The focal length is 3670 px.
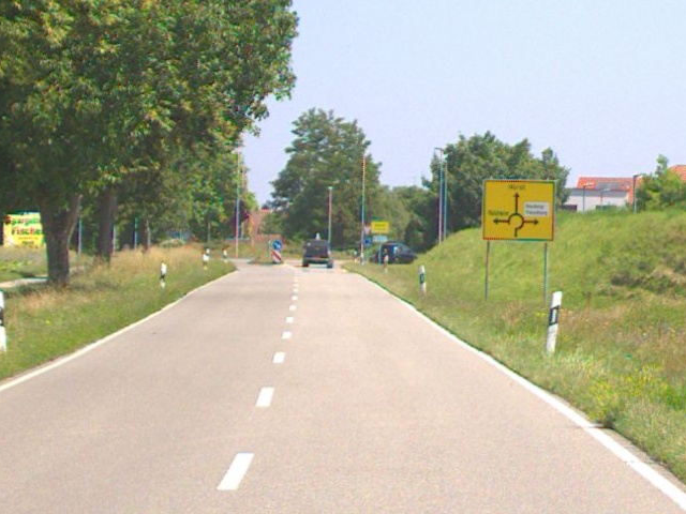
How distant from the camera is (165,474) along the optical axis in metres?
24.9

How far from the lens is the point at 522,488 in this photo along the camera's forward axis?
76.6 ft

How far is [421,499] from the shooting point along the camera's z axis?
22.3 meters

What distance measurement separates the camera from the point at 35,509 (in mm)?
21675

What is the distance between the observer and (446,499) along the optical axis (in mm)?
22251
